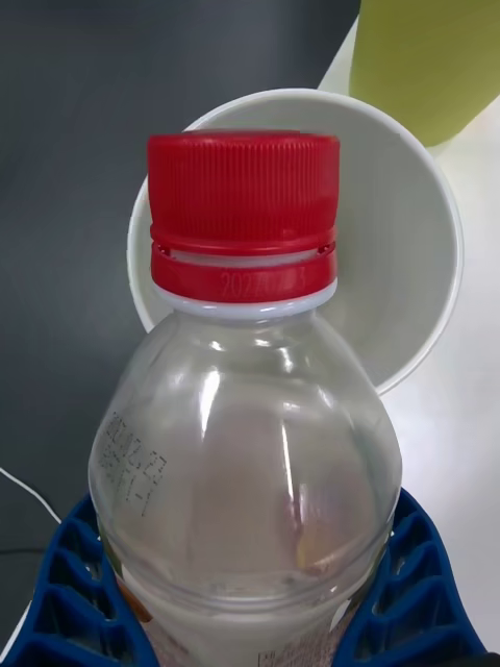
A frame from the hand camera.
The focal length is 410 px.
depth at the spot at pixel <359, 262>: 41.1 cm.
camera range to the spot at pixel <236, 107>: 26.3 cm.
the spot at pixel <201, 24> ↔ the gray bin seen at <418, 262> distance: 141.6 cm.
